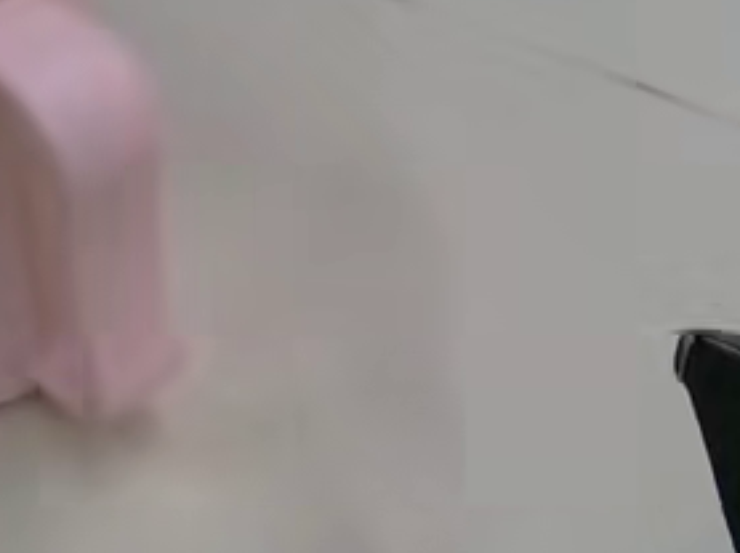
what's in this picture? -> A blurry pink object sits at the left edge over a plain grey surface with a thin dark line at the upper right, and part of a black object, probably the gripper, pokes in from the right.
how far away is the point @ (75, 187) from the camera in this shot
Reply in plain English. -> In this image, the depth of the point @ (75, 187) is roughly 14.8 centimetres.
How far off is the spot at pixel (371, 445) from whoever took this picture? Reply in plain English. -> From the lens, the spot at pixel (371, 445) is about 20.1 centimetres away.
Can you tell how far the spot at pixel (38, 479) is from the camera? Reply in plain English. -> Relative to the camera, the spot at pixel (38, 479) sits at a depth of 19.1 centimetres.
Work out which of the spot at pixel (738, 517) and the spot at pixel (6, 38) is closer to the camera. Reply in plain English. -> Comparing the spot at pixel (738, 517) with the spot at pixel (6, 38), the nearer to the camera is the spot at pixel (738, 517).
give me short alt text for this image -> Blurry pink object on grey surface
